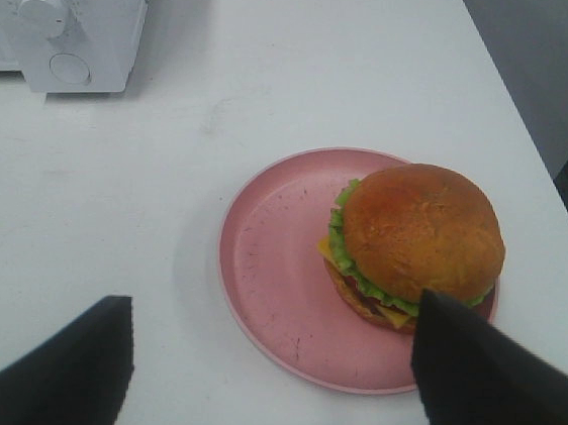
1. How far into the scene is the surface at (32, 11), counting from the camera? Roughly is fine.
0.41 m from the camera.
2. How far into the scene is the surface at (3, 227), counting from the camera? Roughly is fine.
0.42 m from the camera.
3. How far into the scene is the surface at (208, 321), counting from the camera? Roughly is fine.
0.37 m from the camera.
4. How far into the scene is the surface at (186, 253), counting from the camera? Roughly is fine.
0.41 m from the camera.
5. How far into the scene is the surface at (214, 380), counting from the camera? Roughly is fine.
0.35 m from the camera.
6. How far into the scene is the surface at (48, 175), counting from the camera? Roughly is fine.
0.46 m from the camera.
